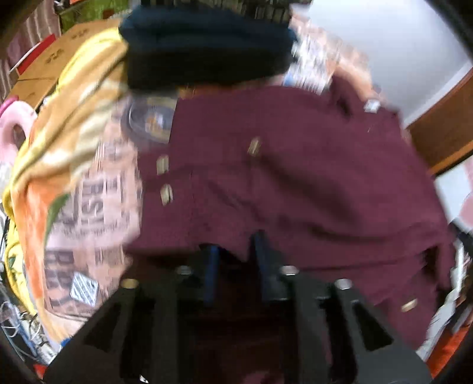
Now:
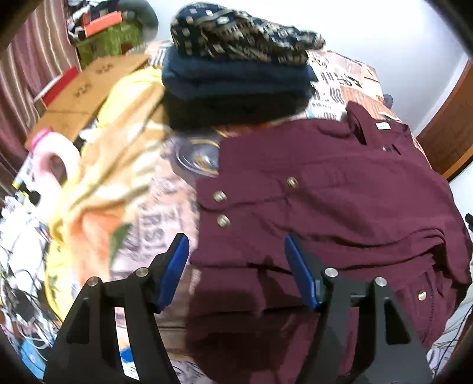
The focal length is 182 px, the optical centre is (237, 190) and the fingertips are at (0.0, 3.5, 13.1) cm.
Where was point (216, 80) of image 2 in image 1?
[180, 32]
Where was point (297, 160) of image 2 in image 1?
[264, 125]
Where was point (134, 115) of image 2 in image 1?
[90, 75]
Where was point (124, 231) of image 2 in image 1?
[62, 202]
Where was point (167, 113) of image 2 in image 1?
[126, 71]
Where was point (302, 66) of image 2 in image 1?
[283, 27]
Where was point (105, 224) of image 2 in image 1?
[46, 195]
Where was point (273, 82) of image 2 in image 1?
[246, 38]
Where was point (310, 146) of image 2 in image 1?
[282, 113]
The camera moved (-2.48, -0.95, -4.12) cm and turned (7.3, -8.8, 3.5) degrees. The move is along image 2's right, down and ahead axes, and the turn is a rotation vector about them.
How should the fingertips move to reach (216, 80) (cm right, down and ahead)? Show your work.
Match in image 1: (180, 32)
Lens distortion: too large to triangulate
Depth ~ 21.6 cm
Right of the camera ~ -2.8 cm
Down from the camera ~ -15.2 cm
From the fingertips = (right, down, depth) - fingertips = (-2.8, -15.2, 21.6) - (0.0, 3.5, 13.1) = (-2.8, -18.7, 8.5) cm
If I closed now, would that point be between the fingertips? no
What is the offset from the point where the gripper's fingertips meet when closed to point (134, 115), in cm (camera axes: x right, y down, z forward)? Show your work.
Match in image 1: (90, 75)
Lens distortion: too large to triangulate
Depth ~ 25.4 cm
Right of the camera ~ -17.5 cm
Down from the camera ~ -12.7 cm
From the fingertips = (right, down, depth) - fingertips = (-17.5, -12.7, 25.4) - (0.0, 3.5, 13.1) = (-17.5, -16.2, 12.3) cm
If I closed now, would that point be between the fingertips? no
